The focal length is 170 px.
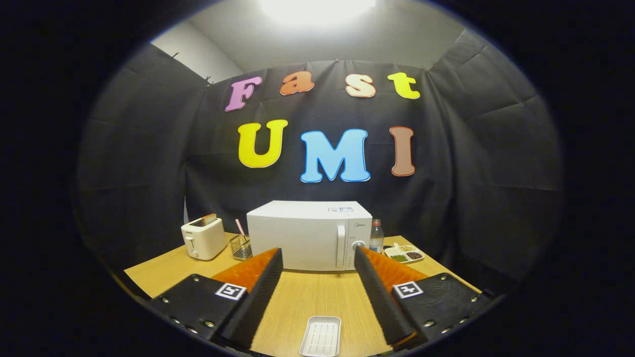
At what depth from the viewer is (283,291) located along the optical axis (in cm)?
36.6

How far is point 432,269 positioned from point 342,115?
0.92 metres

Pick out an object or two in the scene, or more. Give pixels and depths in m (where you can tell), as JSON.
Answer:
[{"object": "bench", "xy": [316, 294], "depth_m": 0.357}, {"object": "round knob", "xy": [357, 244]}]

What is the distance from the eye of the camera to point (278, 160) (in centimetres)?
86.7

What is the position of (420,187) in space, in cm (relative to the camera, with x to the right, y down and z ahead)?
(55.1, 4.8, 77.0)

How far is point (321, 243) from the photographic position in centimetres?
46.8

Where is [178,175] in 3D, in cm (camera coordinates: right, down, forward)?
(-91.3, -3.1, 80.5)

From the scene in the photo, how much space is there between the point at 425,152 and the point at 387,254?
65.2 centimetres

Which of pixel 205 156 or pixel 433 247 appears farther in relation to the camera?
pixel 205 156

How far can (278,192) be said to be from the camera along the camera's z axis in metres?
0.86

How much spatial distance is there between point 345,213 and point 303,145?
0.52 metres

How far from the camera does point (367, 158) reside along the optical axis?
2.658ft

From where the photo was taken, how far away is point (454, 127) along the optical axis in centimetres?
66.7

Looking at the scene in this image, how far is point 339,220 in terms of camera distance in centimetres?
45.9

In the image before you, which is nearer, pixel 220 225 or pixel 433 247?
pixel 220 225

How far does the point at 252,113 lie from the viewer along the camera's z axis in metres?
0.91

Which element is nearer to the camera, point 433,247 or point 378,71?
point 433,247

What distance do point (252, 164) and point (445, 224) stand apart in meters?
1.16
